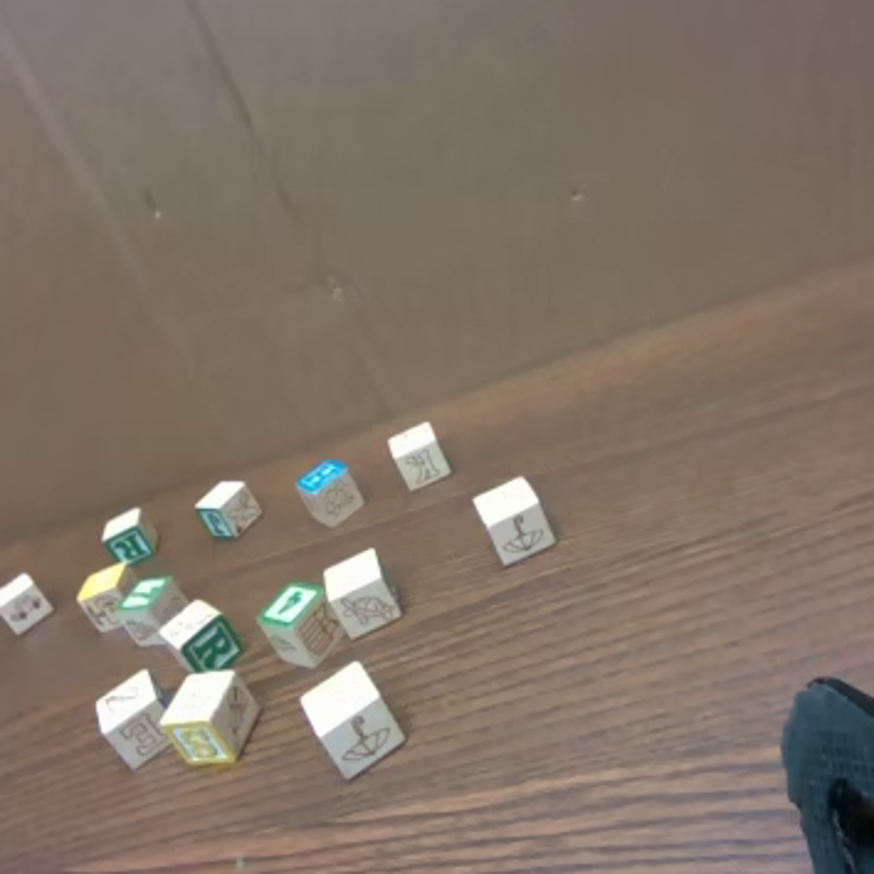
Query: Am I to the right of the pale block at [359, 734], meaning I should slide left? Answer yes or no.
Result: Yes
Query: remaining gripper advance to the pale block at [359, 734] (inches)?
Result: Approx. 7.0 in
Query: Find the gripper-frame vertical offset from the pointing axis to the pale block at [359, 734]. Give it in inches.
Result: Down by 7.2 in
